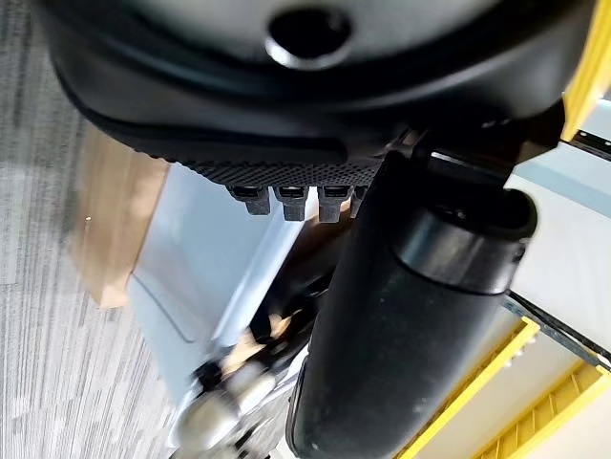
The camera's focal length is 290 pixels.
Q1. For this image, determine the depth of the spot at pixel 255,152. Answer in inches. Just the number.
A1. 2.5

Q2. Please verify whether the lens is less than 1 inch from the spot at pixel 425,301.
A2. no

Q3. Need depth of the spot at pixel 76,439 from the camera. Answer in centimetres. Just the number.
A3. 89.6

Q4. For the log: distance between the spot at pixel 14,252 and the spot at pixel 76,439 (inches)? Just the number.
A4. 29.2

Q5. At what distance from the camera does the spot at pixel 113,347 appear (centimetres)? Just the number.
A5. 80.7

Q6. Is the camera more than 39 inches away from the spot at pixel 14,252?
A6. no

